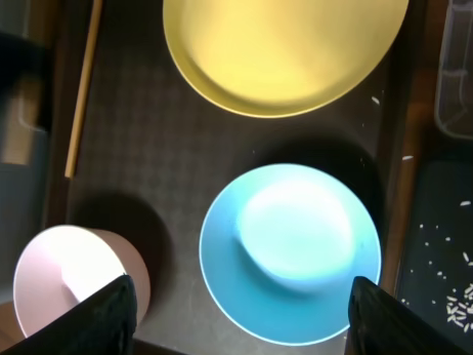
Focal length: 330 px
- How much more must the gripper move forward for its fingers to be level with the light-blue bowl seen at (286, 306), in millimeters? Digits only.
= 121
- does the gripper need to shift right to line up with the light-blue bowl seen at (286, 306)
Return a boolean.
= True
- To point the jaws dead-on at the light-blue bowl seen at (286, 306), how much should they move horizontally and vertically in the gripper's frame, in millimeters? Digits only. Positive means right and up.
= (36, -120)
